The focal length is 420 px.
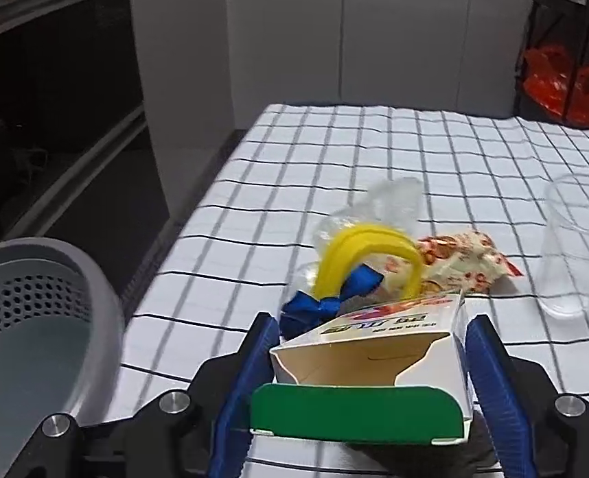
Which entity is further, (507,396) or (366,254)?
(366,254)

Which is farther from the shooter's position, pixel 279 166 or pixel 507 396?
pixel 279 166

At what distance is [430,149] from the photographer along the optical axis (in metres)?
0.485

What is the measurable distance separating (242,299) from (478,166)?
1.021 ft

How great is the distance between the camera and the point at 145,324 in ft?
0.980

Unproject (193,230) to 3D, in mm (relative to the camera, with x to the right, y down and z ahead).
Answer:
(-94, -7, 384)

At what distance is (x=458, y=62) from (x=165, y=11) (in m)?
0.812

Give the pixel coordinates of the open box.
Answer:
[373, 375]

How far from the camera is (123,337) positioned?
11.38 inches

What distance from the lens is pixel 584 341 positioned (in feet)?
0.813

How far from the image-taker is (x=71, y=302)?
1.220ft

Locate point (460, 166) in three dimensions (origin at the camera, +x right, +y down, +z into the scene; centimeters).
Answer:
(19.0, -8.4, 45.2)

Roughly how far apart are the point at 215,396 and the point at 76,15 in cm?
68.3

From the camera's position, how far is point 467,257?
0.291 meters

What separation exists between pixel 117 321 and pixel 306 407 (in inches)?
9.43

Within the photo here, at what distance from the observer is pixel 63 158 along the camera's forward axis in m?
0.591

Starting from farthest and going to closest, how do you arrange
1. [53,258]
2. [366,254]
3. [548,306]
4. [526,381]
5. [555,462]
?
[53,258]
[548,306]
[366,254]
[526,381]
[555,462]

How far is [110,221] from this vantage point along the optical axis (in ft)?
2.453
